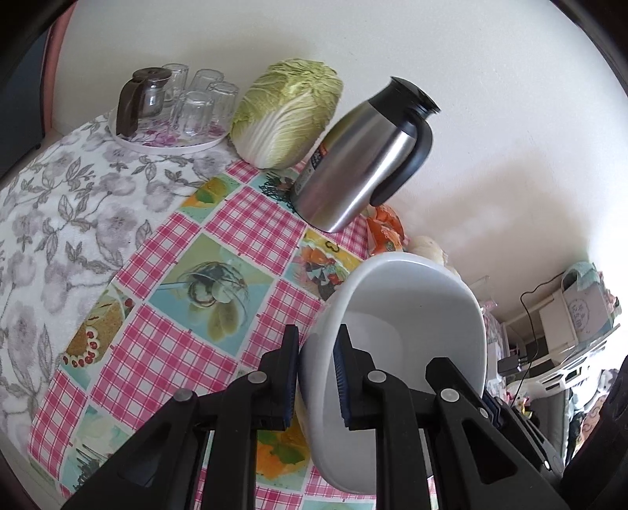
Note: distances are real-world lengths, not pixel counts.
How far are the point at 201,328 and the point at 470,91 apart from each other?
0.594 metres

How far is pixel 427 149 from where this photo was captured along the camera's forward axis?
0.235m

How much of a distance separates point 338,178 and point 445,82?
0.315 m

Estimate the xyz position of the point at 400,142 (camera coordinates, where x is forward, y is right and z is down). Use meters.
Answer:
(0.278, 0.118, -0.172)

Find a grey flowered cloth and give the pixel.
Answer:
(59, 204)

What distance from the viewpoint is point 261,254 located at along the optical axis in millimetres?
315

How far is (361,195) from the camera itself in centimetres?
35.2

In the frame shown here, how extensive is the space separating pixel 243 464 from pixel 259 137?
38.1 cm

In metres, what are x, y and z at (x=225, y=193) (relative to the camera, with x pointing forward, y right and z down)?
(0.331, -0.131, -0.113)

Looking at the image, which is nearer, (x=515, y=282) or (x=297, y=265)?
(x=297, y=265)

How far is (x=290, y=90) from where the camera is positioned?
0.847 feet

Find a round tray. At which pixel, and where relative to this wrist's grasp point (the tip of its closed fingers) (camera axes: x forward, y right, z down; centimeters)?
[165, 146], offset (17.8, -24.8, -24.2)

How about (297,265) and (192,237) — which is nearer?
(192,237)

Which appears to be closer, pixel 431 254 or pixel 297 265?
pixel 297 265

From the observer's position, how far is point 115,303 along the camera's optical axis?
188 millimetres

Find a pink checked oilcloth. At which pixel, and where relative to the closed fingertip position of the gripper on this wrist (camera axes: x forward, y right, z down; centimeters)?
(165, 345), offset (7.0, -14.9, 4.2)

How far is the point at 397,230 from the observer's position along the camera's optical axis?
482mm

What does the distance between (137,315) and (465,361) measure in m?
0.285

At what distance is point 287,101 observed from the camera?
0.273 metres

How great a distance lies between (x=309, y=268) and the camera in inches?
13.57
